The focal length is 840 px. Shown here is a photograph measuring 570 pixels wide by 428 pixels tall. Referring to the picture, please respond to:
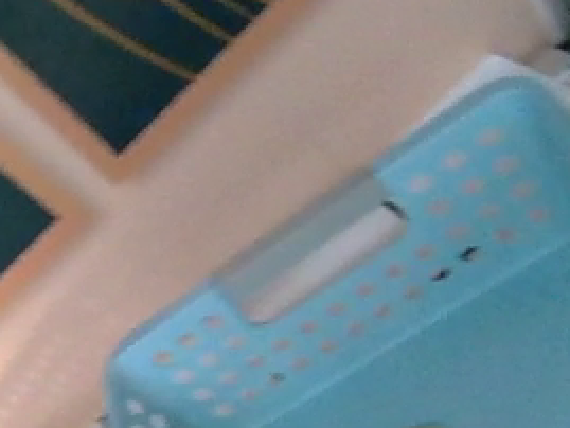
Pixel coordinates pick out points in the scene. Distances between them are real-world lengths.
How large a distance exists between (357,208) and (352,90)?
5.05 inches

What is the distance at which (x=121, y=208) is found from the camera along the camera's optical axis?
429 mm

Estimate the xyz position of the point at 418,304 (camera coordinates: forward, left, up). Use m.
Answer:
(0.372, -0.056, -0.039)

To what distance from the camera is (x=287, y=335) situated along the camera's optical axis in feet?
1.21

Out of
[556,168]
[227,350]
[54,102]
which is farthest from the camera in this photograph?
[54,102]

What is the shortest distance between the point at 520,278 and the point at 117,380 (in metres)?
0.17

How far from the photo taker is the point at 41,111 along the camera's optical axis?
1.280 feet

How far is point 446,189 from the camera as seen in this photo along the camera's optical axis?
0.35m

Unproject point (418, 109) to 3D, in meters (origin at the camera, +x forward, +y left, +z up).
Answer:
(0.481, -0.069, 0.054)

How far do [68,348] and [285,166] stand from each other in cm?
15.3

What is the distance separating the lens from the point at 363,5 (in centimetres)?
44.2

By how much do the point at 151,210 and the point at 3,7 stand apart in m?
0.13

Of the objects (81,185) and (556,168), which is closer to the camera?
(556,168)

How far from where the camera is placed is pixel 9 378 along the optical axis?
17.32 inches

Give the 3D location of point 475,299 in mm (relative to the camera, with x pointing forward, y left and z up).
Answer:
(375, -80, -38)

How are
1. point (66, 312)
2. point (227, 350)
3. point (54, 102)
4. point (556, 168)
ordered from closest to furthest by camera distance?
point (556, 168) → point (227, 350) → point (54, 102) → point (66, 312)

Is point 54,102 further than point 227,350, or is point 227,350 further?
point 54,102

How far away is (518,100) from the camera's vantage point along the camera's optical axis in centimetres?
32.8

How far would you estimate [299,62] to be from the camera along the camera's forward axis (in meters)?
0.44

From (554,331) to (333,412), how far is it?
0.10 metres

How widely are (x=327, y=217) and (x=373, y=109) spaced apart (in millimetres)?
137

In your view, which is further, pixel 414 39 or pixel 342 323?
pixel 414 39

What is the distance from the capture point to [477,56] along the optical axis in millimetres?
484
